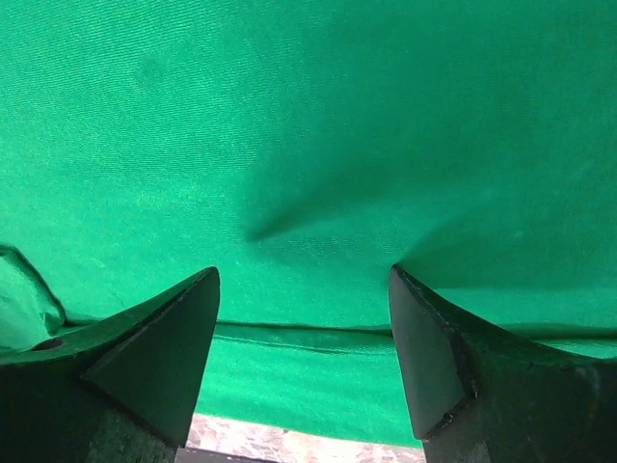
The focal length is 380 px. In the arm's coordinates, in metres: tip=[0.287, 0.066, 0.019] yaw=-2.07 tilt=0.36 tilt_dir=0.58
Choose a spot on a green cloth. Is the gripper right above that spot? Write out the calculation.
Green cloth: pixel (301, 145)
Spot straight below the gripper: (310, 260)
Offset right in the image ≈ -0.003 m
Offset up in the image ≈ 0.052 m
Image right, in the arm's axes = (cos(yaw), sin(yaw)) = (cos(-2.07), sin(-2.07)) = (-0.479, -0.878)
Image up, in the arm's axes = (-sin(yaw), cos(yaw)) = (0.878, -0.479)
Move = offset right * image right + offset up * image up = -0.003 * (-0.479, -0.878) + 0.052 * (0.878, -0.479) = (0.047, -0.022) m
New position = tip + move = (0.287, 0.066) + (0.047, -0.022) = (0.334, 0.044) m
Length of the move = sqrt(0.047^2 + (-0.022)^2) = 0.052 m
Lined up (within 0.02 m)? 0.052 >= 0.02, so no
